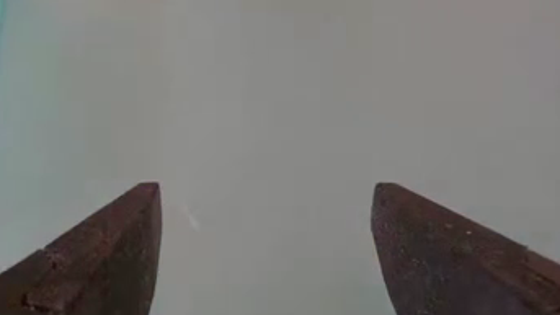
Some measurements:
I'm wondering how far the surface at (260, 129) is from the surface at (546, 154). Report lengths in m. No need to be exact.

Approximately 0.10 m.

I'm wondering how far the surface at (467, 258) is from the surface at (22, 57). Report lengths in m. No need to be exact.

Approximately 0.24 m.

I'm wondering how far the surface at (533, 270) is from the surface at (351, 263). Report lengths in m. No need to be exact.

Approximately 0.12 m.

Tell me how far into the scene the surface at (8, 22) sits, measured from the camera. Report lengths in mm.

Around 256 mm.

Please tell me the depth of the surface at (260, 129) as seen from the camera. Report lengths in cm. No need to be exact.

Around 21 cm.

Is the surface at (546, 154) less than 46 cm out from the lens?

Yep.

